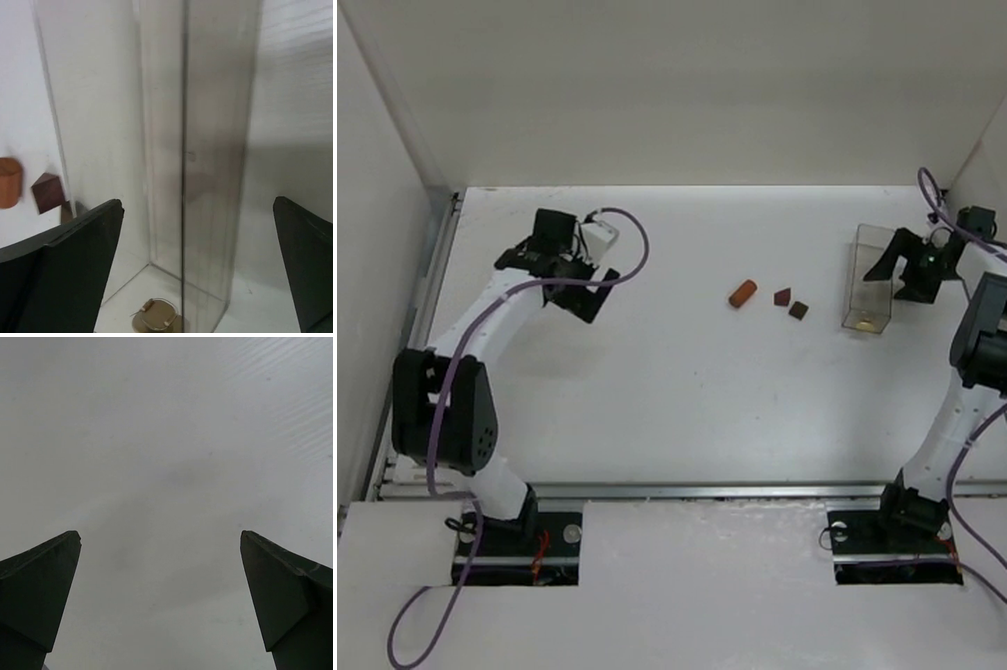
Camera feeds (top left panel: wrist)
In order to align with the cylinder near x=6, y=182, should the arm translate left or right?
A: left
B: right
A
I need the approach-axis distance from the fingertips to the cylinder near x=6, y=182.
A: 45mm
B: 100mm
C: 219mm
D: 481mm
B
Tell me how far the end effector's fingertips are from the dark block near x=47, y=193.
A: 666mm
B: 192mm
C: 357mm
B
